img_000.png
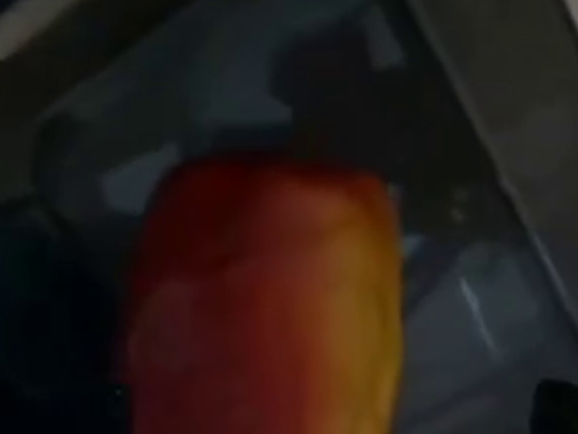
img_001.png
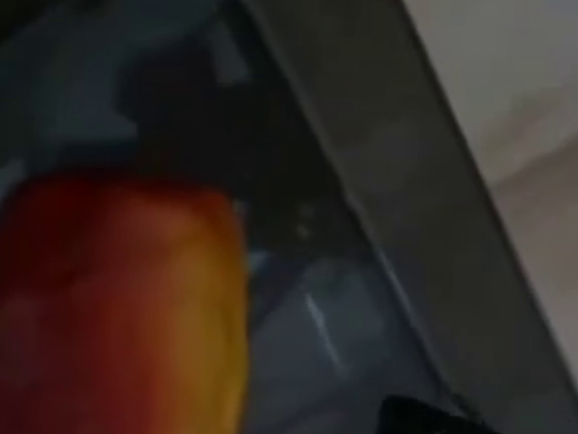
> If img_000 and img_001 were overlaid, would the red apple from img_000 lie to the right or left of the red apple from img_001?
Right
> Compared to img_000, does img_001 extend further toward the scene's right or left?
Right
